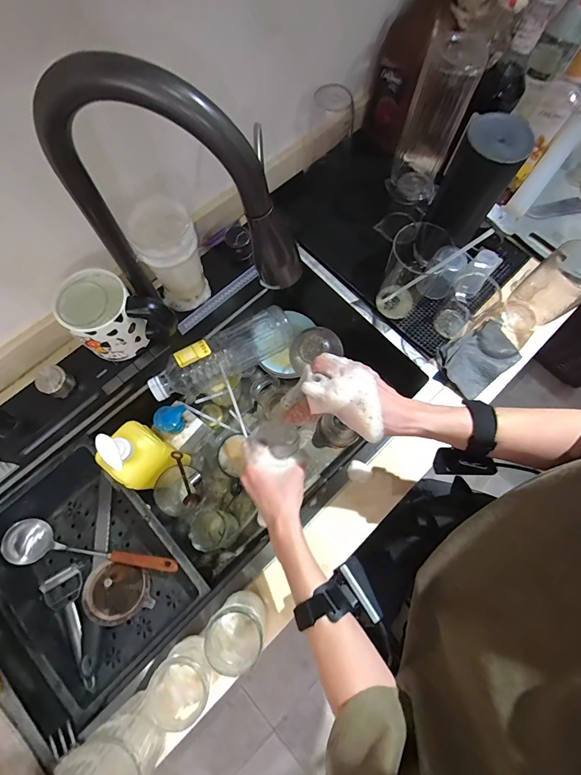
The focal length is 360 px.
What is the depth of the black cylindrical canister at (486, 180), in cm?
59.4
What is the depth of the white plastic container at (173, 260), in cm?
53.6
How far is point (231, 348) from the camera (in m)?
0.587
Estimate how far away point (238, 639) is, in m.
0.413
